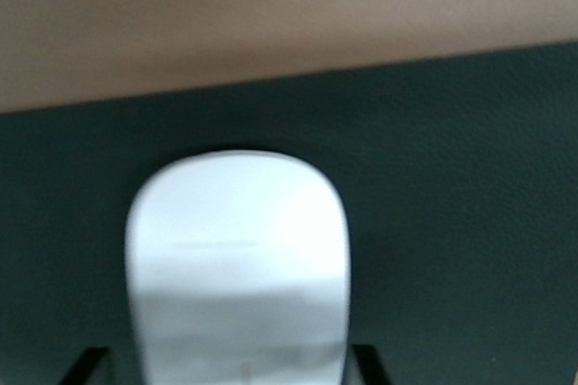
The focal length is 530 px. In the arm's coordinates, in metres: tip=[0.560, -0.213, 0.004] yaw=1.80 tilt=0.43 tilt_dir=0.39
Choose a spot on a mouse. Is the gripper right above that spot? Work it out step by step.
Mouse: at (237, 291)
Spot straight below the gripper: (232, 365)
Offset right in the image ≈ 0.002 m
Offset up in the image ≈ 0.031 m
Image right, in the arm's axes = (cos(yaw), sin(yaw)) = (cos(1.80), sin(1.80)) = (-0.227, 0.974)
Image up, in the arm's axes = (-sin(yaw), cos(yaw)) = (-0.974, -0.227)
Move = offset right × image right + offset up × image up = 0.002 × (-0.227, 0.974) + 0.031 × (-0.974, -0.227) = (-0.031, -0.005) m
Goal = tip + move = (0.560, -0.213) + (-0.031, -0.005) = (0.529, -0.218) m
Length of the move = √((-0.031)² + (-0.005)²) = 0.031 m
Lined up (within 0.02 m)? 0.031 ≥ 0.02, so no
